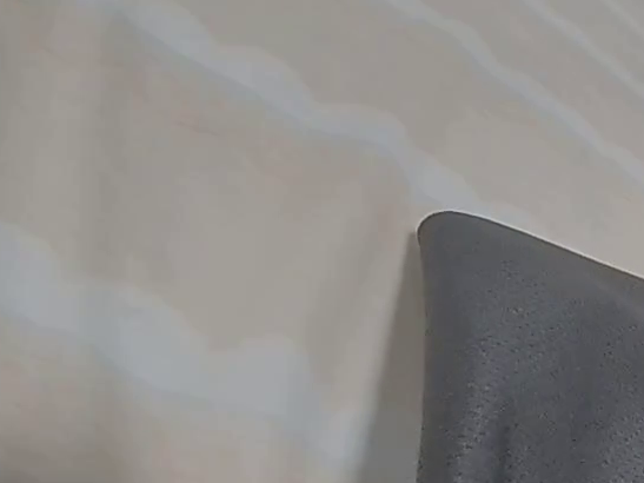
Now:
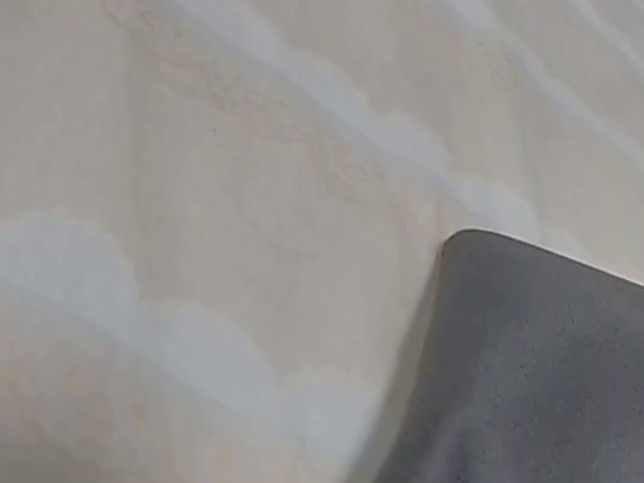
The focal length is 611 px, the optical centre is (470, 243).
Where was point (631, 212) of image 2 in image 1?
[314, 14]
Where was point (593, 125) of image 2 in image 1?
out of view
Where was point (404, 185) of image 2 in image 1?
out of view
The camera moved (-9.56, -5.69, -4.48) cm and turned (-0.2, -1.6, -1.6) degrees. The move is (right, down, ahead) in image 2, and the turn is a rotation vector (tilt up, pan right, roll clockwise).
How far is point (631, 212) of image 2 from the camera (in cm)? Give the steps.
Match in image 1: (314, 14)
Lens distortion: too large to triangulate
Depth ≈ 21.3 cm
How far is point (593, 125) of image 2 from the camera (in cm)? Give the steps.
Match in image 1: out of view, so can't triangulate
Depth ≈ 22.9 cm
